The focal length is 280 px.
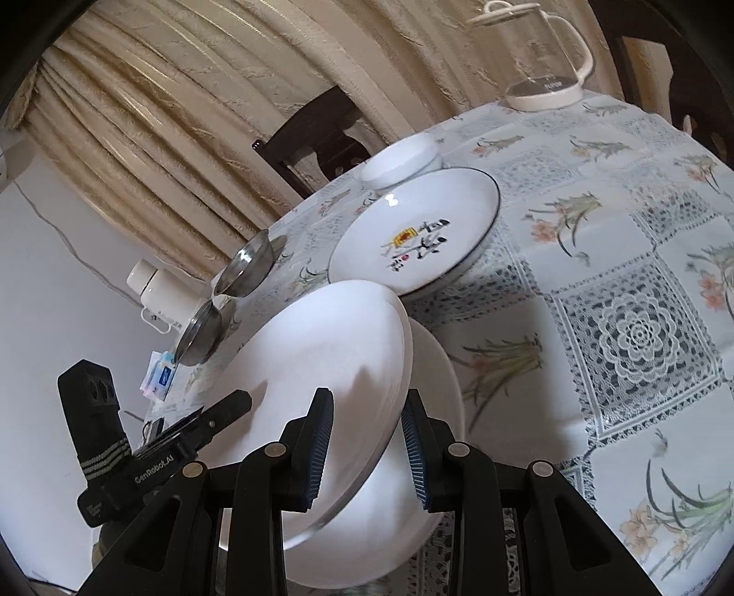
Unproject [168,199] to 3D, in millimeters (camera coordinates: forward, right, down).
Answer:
(793, -761, -466)

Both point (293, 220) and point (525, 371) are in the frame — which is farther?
point (293, 220)

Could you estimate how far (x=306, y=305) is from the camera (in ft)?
0.707

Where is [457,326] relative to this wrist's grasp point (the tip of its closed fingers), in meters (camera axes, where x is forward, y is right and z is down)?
(0.061, 0.060, -0.034)

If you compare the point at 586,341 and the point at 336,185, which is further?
the point at 336,185

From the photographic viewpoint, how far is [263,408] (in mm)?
199

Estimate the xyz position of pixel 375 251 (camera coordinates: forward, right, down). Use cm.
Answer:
(29.6, 0.7, -7.6)

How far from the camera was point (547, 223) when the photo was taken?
18.6cm

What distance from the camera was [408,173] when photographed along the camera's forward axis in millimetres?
288

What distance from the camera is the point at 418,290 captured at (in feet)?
0.604

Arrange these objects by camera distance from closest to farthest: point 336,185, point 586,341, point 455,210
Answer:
point 586,341, point 455,210, point 336,185

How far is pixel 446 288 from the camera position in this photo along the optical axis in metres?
0.216

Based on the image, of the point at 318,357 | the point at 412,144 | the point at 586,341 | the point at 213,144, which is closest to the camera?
the point at 586,341

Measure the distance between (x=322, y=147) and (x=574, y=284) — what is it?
82.0 centimetres

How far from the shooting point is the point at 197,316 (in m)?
0.505

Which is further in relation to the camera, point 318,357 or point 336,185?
point 336,185

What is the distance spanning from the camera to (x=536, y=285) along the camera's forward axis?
0.549 feet

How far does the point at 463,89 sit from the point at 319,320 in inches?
29.90

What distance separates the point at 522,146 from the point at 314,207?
0.418 metres

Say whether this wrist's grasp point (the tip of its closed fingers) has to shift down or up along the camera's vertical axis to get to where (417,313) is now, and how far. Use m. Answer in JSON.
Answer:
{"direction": "up", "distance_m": 0.043}

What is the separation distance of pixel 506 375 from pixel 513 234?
0.121 metres

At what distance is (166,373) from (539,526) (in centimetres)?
75.9

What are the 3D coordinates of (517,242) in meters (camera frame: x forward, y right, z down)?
(0.196, 0.118, -0.063)

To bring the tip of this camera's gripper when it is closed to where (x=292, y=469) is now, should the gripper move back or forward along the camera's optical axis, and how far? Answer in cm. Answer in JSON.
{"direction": "back", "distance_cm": 5.8}

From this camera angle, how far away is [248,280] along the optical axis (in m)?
0.466

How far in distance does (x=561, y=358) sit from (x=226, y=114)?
101.7 centimetres

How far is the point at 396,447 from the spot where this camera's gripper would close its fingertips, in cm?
4.2
